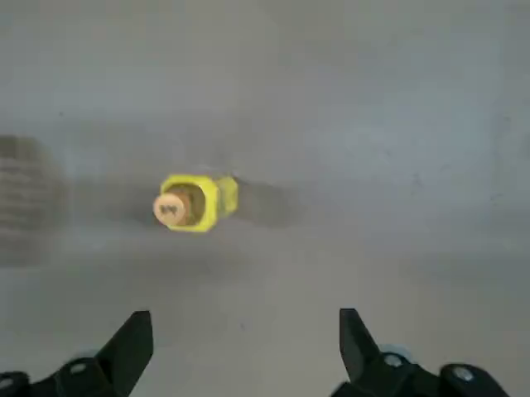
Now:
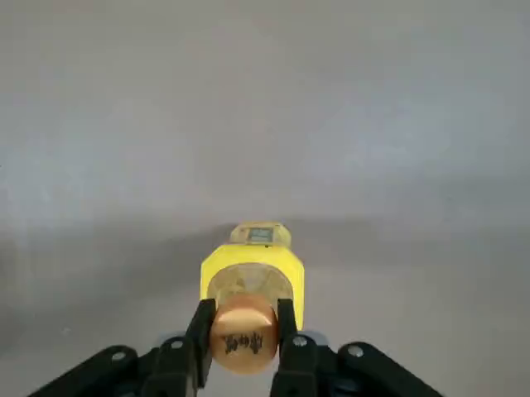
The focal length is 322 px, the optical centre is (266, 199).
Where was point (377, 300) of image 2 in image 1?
[347, 253]
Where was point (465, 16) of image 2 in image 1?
[447, 22]
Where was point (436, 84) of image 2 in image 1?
[415, 77]
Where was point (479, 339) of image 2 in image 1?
[430, 296]
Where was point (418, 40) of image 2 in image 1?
[404, 39]
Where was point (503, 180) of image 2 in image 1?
[466, 164]
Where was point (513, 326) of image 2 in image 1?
[462, 289]
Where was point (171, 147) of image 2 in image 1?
[193, 112]
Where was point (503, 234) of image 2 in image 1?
[461, 210]
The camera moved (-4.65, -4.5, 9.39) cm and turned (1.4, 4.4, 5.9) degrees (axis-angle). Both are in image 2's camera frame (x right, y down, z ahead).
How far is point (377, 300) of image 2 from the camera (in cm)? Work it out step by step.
Same point in image 1: (347, 253)
Lens distortion: small
With the camera's turn undone = (347, 253) rotated by (-1.4, -4.4, -5.9) degrees = (327, 253)
Shift in x = 327 - 377 = -50 px
Pixels from centre = 327 - 266 = 61 px
Depth = (focal length × move right - pixels from centre × move ahead) / shift = (322 × (-4.65) - 61 × 9.39) / (-50) = (-1497.3 - 572.79) / (-50) = -2070.09 / (-50) = 41.4 cm
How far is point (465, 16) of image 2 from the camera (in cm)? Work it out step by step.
Same point in image 1: (447, 22)
Lens distortion: small
With the camera's turn undone = (447, 22) rotated by (-1.4, -4.4, -5.9) degrees = (396, 23)
Shift in x = 396 - 465 = -69 px
Pixels from centre = 396 - 266 = 130 px
Depth = (focal length × move right - pixels from centre × move ahead) / shift = (322 × (-4.65) - 130 × 9.39) / (-69) = (-1497.3 - 1220.7) / (-69) = -2718 / (-69) = 39.4 cm
